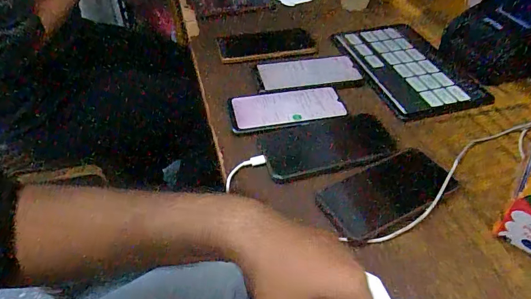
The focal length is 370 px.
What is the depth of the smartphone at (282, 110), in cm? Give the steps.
Edge pixels: (232, 117), (341, 102)
Real span parallel to the image plane ≈ 15.8 cm
Span in the image = √((341 - 232)² + (117 - 102)²) = 110 px
Distance = focal length · real span / span in the image = 370 · 15.8 / 110 = 53.1 cm
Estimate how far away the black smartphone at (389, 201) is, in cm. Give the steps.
Edge pixels: (331, 223), (444, 168)
Real span parallel to the image plane ≈ 14.5 cm
Span in the image = √((444 - 331)² + (223 - 168)²) = 126 px
Distance = focal length · real span / span in the image = 370 · 14.5 / 126 = 42.6 cm
